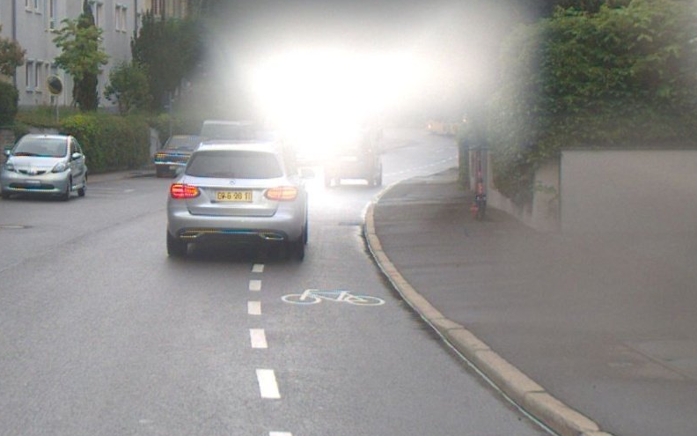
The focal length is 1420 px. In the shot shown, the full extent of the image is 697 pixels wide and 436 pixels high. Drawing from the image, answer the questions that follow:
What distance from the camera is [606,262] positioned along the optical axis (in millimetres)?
16006

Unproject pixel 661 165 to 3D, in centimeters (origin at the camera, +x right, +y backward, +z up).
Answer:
(469, -2212, 78)

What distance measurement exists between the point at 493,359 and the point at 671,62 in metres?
13.4

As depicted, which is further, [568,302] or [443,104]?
[443,104]

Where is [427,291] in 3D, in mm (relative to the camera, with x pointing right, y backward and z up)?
(769, -14313, -686)

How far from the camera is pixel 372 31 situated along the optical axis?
32.1 metres

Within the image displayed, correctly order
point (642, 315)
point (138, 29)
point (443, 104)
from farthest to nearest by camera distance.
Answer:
point (138, 29)
point (443, 104)
point (642, 315)

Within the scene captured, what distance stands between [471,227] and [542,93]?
232 cm

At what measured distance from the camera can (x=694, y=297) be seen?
12684 mm

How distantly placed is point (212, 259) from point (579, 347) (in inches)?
312

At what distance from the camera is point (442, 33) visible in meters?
30.0

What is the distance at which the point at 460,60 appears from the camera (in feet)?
107

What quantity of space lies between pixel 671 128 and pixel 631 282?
8639 mm

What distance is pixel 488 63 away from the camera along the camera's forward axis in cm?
2935

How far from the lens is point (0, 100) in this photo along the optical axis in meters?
40.6

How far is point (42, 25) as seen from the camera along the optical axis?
52.6 meters

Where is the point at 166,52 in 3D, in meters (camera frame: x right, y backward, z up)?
(-7.95, -61.72, 6.93)

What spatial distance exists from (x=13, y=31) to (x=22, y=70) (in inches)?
61.9

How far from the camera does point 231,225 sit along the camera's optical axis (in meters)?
17.0

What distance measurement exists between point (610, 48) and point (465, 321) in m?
11.6

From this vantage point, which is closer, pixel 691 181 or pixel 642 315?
pixel 642 315

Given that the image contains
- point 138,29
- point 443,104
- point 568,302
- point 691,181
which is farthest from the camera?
point 138,29
